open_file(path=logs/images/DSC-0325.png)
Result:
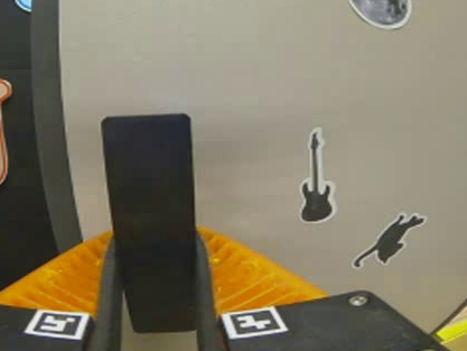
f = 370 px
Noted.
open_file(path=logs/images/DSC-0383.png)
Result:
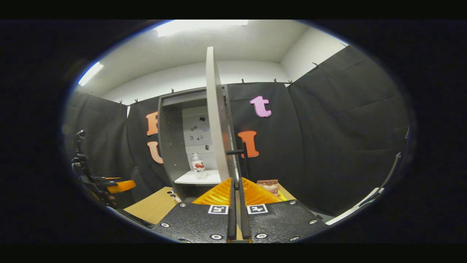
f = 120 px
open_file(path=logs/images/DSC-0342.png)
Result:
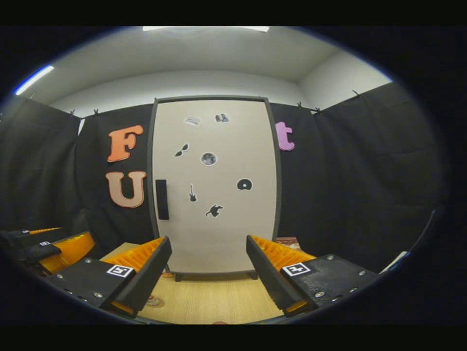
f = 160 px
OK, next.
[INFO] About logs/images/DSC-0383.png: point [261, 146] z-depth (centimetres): 111
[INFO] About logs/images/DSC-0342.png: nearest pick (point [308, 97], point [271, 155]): point [271, 155]
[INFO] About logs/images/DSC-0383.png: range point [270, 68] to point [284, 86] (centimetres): 91
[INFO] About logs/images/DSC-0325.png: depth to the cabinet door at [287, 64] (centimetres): 18
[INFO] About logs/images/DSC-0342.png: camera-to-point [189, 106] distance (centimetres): 43
